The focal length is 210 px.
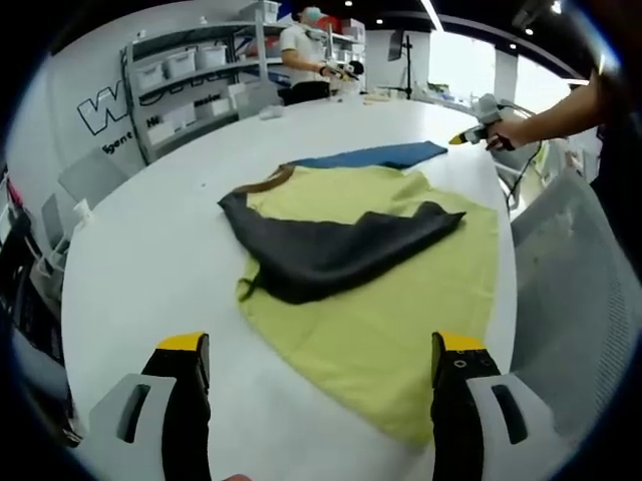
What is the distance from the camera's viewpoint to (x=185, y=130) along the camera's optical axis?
1.508m

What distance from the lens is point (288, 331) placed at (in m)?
0.180

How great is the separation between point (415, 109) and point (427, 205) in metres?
1.171

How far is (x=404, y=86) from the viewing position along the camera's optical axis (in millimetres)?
1686

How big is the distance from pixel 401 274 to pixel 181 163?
72.4cm

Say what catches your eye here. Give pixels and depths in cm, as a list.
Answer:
- garment [382, 271]: 22.3 cm

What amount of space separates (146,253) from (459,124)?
1.343 m

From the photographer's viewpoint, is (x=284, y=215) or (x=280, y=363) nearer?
(x=280, y=363)

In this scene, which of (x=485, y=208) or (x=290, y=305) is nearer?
(x=290, y=305)

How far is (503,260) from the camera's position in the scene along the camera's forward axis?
8.67 inches

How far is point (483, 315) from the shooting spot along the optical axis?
0.558 ft

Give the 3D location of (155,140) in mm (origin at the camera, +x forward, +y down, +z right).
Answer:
(1299, -889, -1510)

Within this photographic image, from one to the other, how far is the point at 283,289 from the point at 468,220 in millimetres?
287

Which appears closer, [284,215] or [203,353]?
[203,353]

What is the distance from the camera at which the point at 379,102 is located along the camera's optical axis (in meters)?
1.214

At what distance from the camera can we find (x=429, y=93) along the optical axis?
99.17 inches

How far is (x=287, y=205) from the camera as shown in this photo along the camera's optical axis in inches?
12.58

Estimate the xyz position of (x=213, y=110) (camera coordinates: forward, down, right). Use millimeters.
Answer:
(1724, -1370, -1182)
